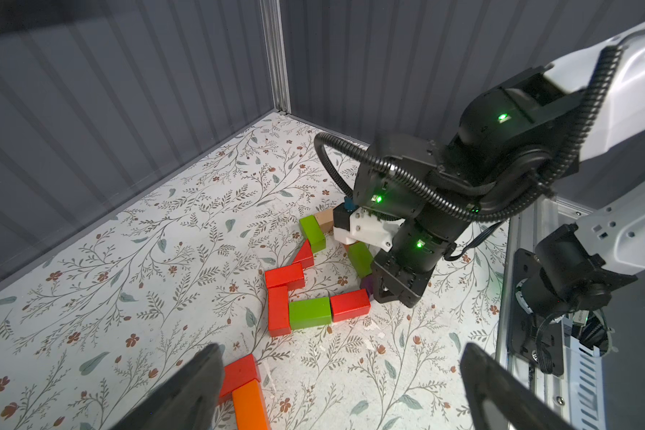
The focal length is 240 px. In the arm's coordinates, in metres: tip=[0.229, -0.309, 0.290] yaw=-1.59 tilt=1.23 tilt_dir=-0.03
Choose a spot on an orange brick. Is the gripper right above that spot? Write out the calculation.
Orange brick: at (253, 409)
Spot straight below the gripper: (330, 428)
Offset right in the picture ≈ -0.090 m
Offset up in the picture ≈ 0.012 m
Picture right, in the arm's axes = (cos(yaw), sin(yaw)) = (cos(-1.59), sin(-1.59)) = (-0.019, -1.000)
Picture up, in the arm's axes = (-sin(yaw), cos(yaw)) = (1.000, -0.019)
Move = offset right * picture right + offset up * picture up = -0.090 * (-0.019, -1.000) + 0.012 * (1.000, -0.019) = (0.014, 0.090) m
Target = tip + move = (0.229, -0.309) + (0.014, 0.090) = (0.243, -0.219) m
Distance to move = sqrt(0.014^2 + 0.090^2) = 0.091 m
Lined up (within 0.02 m)? 0.091 >= 0.02, so no
